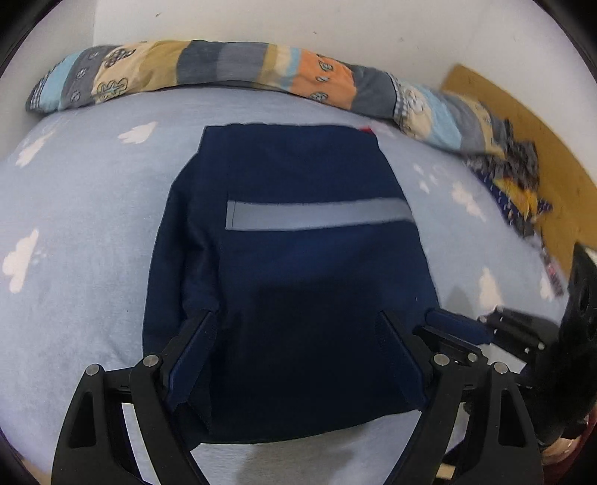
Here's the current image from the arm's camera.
Question: distance camera the surface at [196, 263]
Give it in inches.
Answer: 6.3

Question: Roughly how far is the surface at [196, 263] from the surface at [211, 221] in the actual scene? Give it in inches.
Answer: 1.5

Question: I'd like the distance from the camera to the surface at [335, 254]. Give it in inches.
Answer: 7.4

Question: From the camera, how far is the surface at [392, 147]? Give it in inches.
Answer: 19.3

Question: Does the surface at [211, 221] fall at a range of less than 17 inches from the camera? Reply YES or NO.
Answer: YES.

Question: What is the distance between the surface at [392, 147] and the surface at [335, 254], measured point to point? Give it in inches.
Answer: 17.5

Question: Calculate the distance from the surface at [282, 306] to the surface at [307, 315]. Give it in inches.
Answer: 0.7

